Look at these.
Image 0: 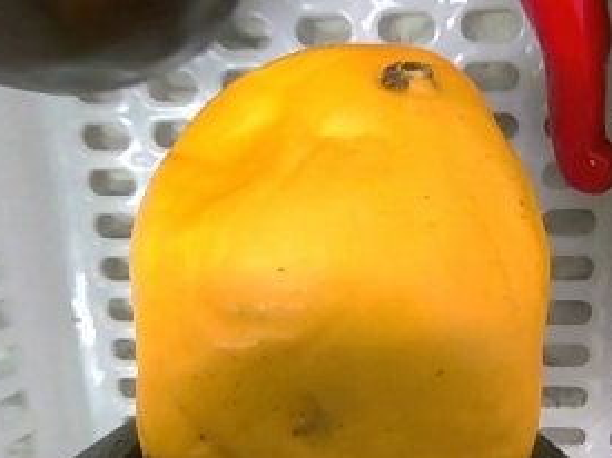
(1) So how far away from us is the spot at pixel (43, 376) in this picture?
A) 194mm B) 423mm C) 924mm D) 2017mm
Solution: A
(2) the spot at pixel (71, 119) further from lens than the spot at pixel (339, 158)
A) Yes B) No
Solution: A
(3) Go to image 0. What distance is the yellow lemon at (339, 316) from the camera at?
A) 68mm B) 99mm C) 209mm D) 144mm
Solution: B
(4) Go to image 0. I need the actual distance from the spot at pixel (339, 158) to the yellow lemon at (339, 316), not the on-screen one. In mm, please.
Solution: 18mm.
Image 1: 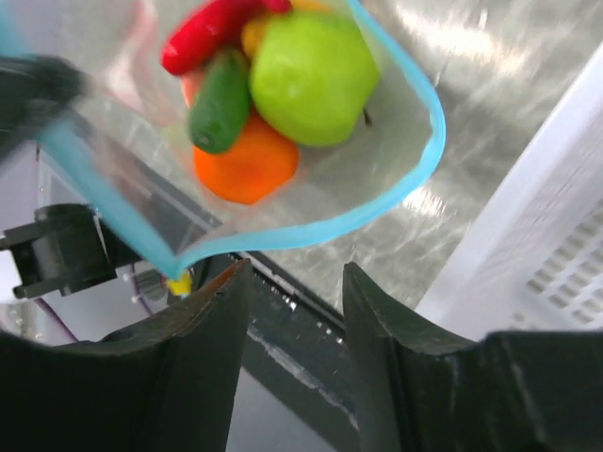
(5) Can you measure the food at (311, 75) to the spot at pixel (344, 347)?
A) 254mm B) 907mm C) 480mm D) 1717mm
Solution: A
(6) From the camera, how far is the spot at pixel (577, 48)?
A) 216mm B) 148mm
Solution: A
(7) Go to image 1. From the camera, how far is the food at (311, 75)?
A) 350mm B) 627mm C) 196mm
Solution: C
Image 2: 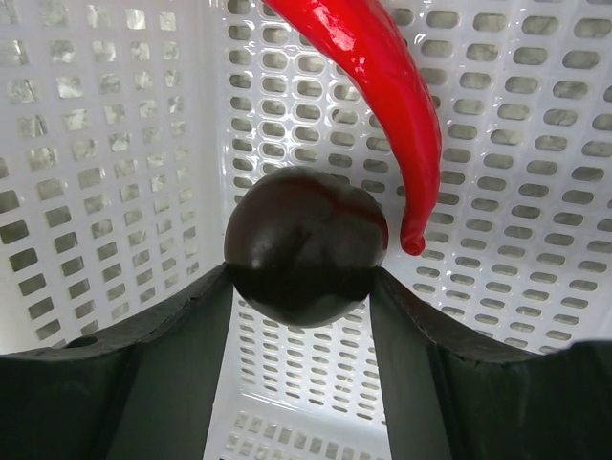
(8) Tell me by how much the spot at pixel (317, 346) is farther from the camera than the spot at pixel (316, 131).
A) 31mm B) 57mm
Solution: B
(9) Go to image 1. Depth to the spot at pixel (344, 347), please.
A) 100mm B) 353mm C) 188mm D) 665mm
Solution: B
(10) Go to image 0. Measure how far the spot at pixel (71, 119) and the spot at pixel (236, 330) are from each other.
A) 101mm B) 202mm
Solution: A
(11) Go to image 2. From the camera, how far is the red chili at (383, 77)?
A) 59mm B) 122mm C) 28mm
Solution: B
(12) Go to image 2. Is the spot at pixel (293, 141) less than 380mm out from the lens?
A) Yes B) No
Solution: A
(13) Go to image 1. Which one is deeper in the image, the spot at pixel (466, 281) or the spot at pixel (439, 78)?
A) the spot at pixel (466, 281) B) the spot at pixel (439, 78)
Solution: B
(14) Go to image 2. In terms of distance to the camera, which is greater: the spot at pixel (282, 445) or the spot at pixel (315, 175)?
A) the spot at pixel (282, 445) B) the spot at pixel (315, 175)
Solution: A
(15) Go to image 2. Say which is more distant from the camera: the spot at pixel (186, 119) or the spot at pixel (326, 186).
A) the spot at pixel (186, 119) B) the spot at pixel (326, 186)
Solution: A
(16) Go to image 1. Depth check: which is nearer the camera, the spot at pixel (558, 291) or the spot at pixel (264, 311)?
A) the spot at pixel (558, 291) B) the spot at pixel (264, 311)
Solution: A
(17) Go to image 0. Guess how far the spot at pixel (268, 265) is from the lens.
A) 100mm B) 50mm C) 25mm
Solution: A
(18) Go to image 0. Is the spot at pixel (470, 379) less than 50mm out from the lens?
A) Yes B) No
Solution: B
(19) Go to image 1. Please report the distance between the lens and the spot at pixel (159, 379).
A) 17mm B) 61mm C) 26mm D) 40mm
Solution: B
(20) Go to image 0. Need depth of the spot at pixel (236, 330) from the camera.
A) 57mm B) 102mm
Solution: B
